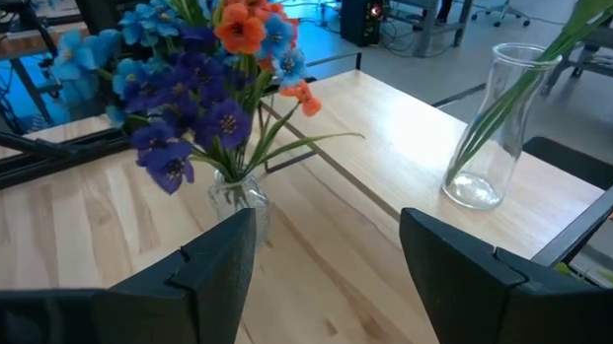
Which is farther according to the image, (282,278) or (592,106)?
(592,106)

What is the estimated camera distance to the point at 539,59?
0.237 m

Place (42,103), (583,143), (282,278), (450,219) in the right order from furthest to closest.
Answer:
1. (42,103)
2. (583,143)
3. (282,278)
4. (450,219)

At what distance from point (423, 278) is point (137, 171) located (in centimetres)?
60.7

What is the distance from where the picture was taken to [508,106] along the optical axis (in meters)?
0.262

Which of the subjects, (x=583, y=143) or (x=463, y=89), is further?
(x=463, y=89)

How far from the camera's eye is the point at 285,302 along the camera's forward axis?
1.281 feet

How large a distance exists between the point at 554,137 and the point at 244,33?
256.0 centimetres

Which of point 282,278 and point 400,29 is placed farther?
point 400,29

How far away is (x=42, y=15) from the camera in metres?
1.271

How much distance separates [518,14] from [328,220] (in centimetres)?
471.7

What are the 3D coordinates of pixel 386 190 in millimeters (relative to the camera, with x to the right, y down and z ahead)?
(83, 19, 332)

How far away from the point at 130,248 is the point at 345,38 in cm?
356.7

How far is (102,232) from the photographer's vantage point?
47.7 cm

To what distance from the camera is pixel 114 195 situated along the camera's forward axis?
537 mm

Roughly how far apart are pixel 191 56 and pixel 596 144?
268.5 cm

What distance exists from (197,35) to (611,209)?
0.372 meters

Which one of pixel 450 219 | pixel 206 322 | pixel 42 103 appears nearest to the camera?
pixel 206 322

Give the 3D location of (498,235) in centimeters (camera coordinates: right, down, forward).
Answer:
(17.1, 5.6, 28.4)

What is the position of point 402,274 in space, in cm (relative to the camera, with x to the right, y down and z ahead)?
(12.6, 13.4, 41.9)

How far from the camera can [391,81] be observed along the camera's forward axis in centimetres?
278.5

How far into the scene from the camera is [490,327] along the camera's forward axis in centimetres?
6.3

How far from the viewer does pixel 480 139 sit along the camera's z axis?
291mm
